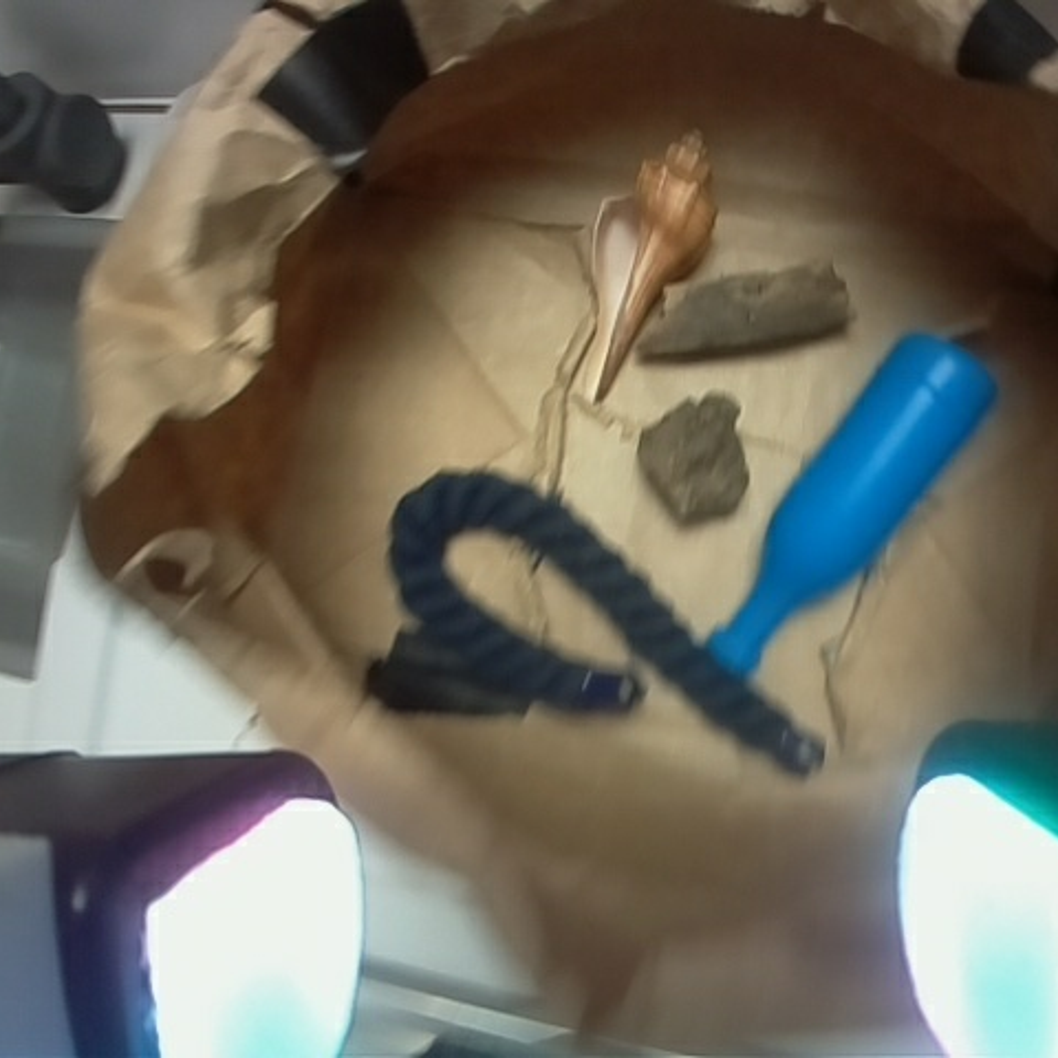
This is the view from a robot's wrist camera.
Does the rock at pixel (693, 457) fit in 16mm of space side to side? No.
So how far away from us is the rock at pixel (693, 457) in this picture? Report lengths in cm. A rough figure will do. Roughly 24cm.
